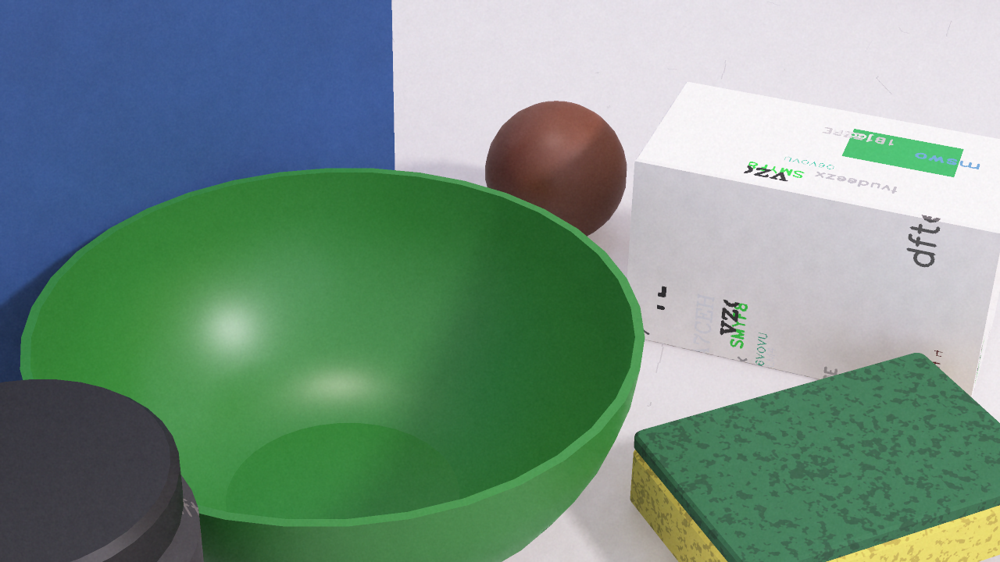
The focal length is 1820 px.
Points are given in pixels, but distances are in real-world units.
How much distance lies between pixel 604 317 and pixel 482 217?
65 millimetres

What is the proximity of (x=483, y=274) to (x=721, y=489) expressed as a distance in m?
0.123

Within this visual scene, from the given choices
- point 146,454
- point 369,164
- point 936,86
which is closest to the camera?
point 146,454

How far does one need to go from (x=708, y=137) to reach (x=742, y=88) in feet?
0.673

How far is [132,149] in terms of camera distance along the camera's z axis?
60.1cm

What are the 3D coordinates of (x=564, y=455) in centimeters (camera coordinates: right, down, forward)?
(1.8, 4.9, 50.7)

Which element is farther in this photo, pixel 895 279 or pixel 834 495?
pixel 895 279

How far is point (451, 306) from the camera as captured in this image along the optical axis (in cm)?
64.1

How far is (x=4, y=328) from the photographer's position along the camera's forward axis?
1.952 ft

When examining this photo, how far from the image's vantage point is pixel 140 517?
1.337 ft

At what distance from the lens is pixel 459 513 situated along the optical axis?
49.0cm

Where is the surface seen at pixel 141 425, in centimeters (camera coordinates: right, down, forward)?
(-8.6, 3.5, 43.5)

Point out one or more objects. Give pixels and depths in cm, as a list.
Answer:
- bowl (356, 360): 64.3 cm

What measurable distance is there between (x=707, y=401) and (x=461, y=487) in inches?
4.03

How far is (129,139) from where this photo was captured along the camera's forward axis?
1.962 ft

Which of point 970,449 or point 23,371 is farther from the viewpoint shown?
point 970,449

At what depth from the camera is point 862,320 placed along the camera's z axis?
2.102 feet

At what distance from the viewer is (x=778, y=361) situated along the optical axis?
26.10 inches
